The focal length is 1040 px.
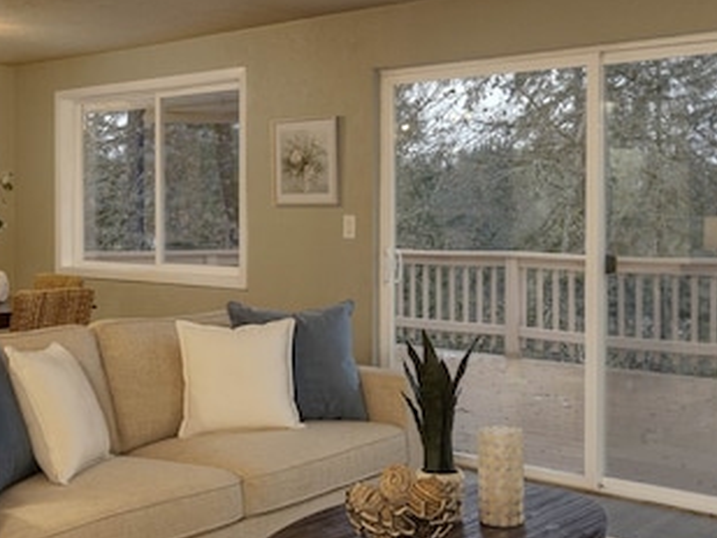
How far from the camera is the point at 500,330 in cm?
513

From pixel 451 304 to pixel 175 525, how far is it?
2596 millimetres

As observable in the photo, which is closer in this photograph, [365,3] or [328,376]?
[328,376]

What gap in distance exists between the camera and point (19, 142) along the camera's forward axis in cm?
739

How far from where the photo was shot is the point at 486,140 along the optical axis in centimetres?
515

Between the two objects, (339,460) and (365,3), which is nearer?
(339,460)

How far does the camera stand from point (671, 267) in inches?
179

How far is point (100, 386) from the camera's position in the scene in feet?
11.8

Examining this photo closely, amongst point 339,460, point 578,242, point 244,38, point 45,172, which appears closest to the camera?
point 339,460

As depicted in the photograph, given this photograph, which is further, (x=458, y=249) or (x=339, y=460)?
(x=458, y=249)

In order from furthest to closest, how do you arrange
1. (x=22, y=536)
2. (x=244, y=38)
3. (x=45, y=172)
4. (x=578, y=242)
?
(x=45, y=172) > (x=244, y=38) > (x=578, y=242) > (x=22, y=536)

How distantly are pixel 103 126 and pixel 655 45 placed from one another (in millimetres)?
3964

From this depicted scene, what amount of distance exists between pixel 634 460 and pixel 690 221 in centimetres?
111

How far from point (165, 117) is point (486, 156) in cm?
243

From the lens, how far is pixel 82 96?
23.2 feet

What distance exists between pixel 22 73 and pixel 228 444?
15.6ft

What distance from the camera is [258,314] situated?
13.6 ft

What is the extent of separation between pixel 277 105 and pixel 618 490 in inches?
108

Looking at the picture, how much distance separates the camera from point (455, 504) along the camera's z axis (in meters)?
2.74

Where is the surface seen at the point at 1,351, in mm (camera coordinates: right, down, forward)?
(-1111, 256, 3165)

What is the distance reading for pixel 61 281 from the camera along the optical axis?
19.0 feet

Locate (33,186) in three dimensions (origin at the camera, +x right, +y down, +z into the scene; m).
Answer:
(-2.32, -0.59, 7.29)

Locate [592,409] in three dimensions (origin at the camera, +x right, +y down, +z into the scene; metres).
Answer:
(1.06, 0.64, 4.78)
